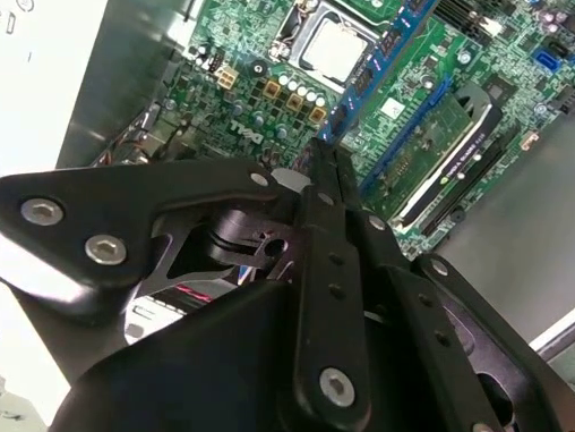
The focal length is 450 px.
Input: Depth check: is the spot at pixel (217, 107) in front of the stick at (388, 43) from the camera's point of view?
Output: nope
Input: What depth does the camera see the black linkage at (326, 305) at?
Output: Approximately 8.2 cm.
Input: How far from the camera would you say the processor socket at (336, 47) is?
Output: The camera is 28.7 cm from the processor socket at (336, 47).
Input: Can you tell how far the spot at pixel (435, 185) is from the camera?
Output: About 26.4 cm.
